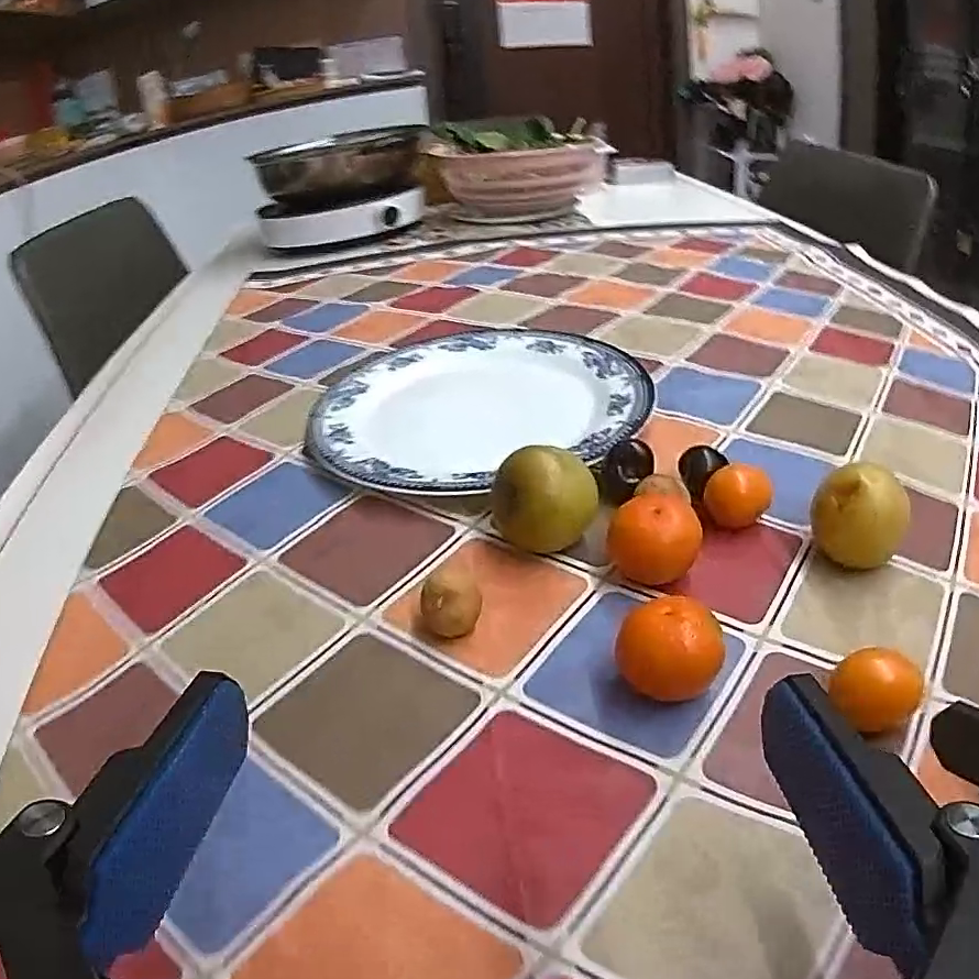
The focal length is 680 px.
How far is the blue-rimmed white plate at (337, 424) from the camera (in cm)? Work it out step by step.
Physical size ≈ 22.1 cm
Opposite edges: (306, 453), (645, 370)
Size in pixels = √((645 - 306)² + (453 - 370)²) = 349 px
Distance = focal length · physical size / size in pixels = 680 · 22.1 / 349 = 43.1 cm
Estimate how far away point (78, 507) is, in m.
0.386
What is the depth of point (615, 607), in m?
0.283
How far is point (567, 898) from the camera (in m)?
0.181
